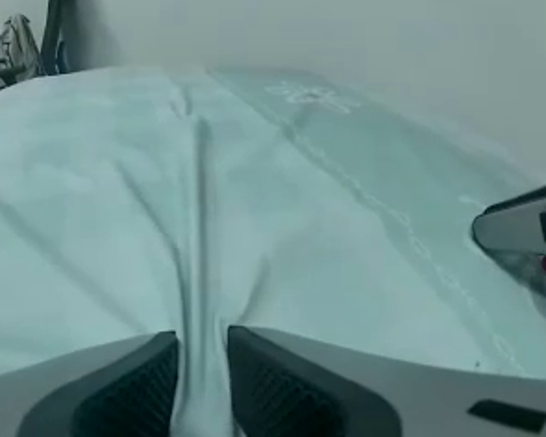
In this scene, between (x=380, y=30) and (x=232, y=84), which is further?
(x=380, y=30)

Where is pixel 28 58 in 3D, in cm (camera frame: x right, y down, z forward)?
(-113.6, -78.7, 88.2)

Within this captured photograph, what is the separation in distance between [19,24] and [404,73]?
165.0 cm

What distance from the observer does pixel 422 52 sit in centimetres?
73.3

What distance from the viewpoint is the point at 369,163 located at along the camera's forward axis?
267 mm

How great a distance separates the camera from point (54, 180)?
15.6 cm

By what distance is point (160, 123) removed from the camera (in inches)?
9.93

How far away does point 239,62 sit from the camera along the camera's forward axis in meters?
0.940

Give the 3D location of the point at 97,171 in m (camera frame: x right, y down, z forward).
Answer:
(-0.127, -0.034, 0.175)

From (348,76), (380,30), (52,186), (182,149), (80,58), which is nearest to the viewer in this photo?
(52,186)

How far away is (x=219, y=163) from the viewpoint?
8.40 inches

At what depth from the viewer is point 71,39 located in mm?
1121

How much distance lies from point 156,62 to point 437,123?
1117mm

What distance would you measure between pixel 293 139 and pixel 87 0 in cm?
154.5

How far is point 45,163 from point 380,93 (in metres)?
0.921

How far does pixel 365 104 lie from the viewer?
1.514ft

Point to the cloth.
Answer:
(198, 284)

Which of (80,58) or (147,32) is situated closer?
(147,32)
